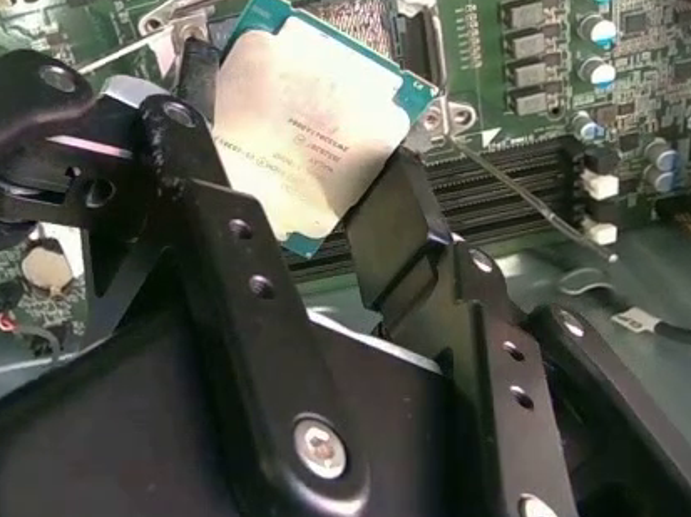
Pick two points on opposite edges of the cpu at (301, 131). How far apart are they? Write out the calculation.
Actual span ≈ 4.2 cm
Edge pixels: (214, 80), (377, 177)
Span in the image = sqrt((377 - 214)^2 + (177 - 80)^2) = 190 px
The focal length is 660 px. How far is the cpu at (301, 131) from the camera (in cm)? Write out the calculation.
Distance from the camera = focal length * actual span / span in the image = 660 * 4.2 / 190 = 14.6 cm
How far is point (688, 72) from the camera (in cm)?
22.4
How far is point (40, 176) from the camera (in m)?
0.103
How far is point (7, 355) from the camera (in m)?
0.279
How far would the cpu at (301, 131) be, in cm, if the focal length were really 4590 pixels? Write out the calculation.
Distance from the camera = focal length * actual span / span in the image = 4590 * 4.2 / 190 = 101.5 cm
